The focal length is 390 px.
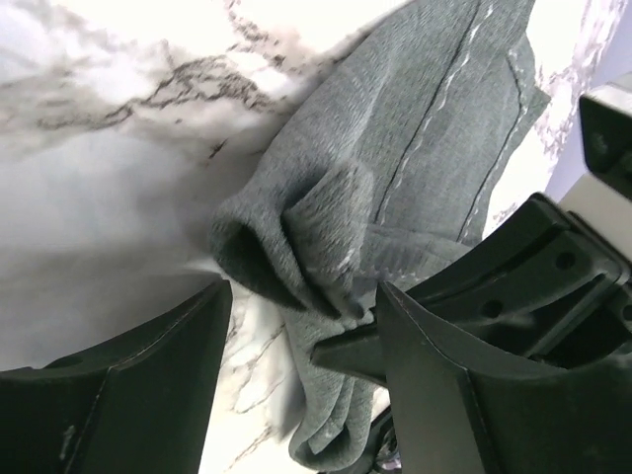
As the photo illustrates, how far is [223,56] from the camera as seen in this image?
112 millimetres

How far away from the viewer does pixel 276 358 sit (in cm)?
20.4

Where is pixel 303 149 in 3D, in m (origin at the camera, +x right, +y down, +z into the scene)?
(-0.005, -0.031, 0.128)

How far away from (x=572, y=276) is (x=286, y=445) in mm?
210

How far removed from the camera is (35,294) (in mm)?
100

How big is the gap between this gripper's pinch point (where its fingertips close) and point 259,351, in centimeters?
5.8

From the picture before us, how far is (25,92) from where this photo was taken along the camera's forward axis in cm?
8.2

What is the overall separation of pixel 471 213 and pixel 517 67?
0.398 ft

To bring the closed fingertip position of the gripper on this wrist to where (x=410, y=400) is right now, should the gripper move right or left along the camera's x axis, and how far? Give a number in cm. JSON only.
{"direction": "right", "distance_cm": 2.9}

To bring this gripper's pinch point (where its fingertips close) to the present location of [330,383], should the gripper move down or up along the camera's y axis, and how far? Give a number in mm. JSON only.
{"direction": "down", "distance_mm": 52}

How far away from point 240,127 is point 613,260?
0.144m

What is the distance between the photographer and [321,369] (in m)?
0.187

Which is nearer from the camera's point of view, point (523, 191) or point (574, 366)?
point (574, 366)

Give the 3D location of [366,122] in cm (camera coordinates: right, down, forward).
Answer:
(2.2, -5.4, 17.5)

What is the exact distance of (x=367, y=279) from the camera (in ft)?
0.701

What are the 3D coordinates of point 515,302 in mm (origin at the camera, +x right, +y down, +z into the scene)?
(77, 24, 151)

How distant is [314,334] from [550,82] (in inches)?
14.66

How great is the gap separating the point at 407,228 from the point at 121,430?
8.40 inches

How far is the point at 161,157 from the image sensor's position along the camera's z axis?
0.111 m

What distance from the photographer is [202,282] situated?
143mm

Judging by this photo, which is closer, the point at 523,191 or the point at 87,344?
the point at 87,344

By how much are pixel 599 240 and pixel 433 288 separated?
0.070 m

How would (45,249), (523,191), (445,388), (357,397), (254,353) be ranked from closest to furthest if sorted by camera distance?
(445,388) → (45,249) → (254,353) → (357,397) → (523,191)

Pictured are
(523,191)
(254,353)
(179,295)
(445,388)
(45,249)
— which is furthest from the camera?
(523,191)

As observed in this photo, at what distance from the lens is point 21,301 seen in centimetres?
9.8

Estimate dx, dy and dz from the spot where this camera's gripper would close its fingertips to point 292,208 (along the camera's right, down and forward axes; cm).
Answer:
(-0.2, -2.9, -3.0)

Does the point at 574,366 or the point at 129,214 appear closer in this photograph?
the point at 129,214
